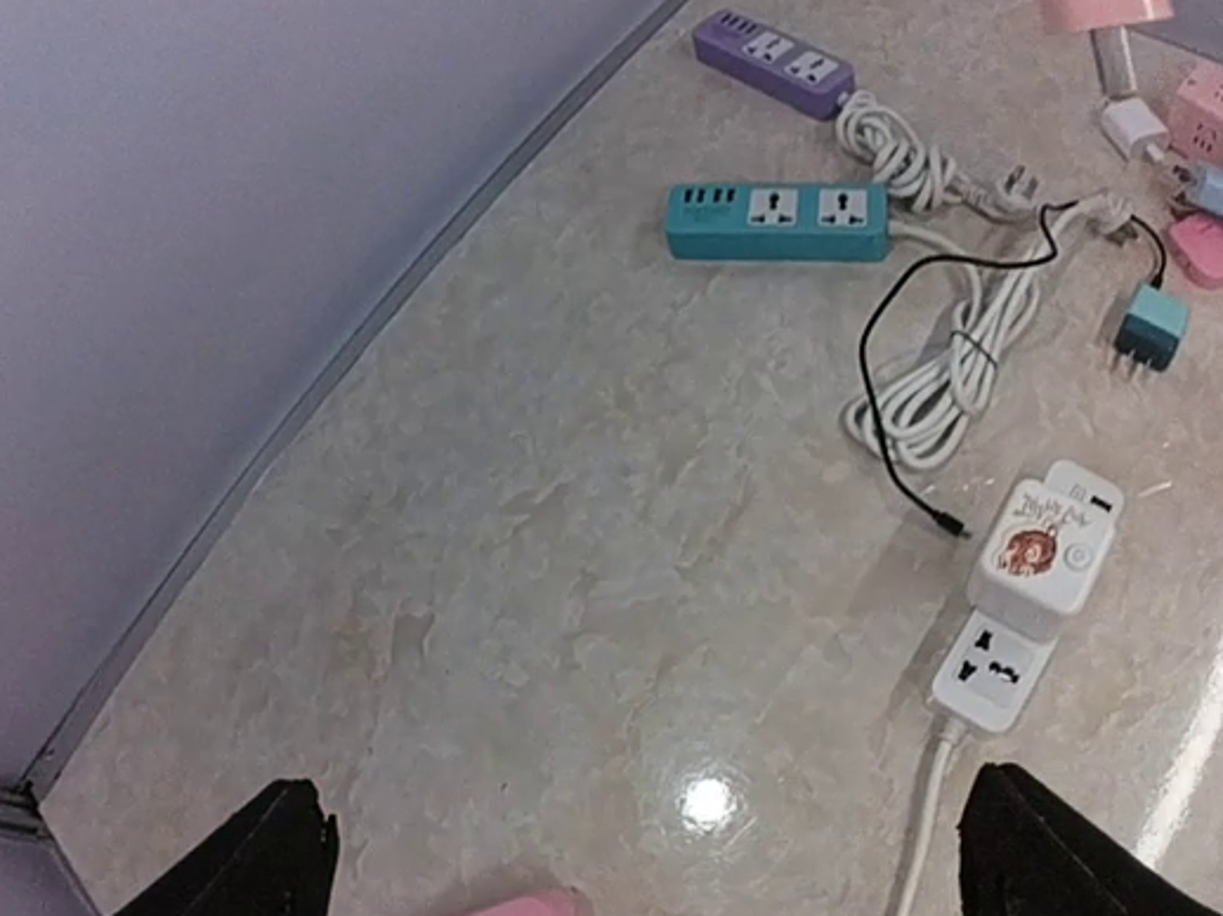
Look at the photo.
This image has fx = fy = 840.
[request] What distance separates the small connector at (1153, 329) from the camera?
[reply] 0.464 m
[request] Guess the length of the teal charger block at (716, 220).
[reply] 0.156 m
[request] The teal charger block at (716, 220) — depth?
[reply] 0.583 m
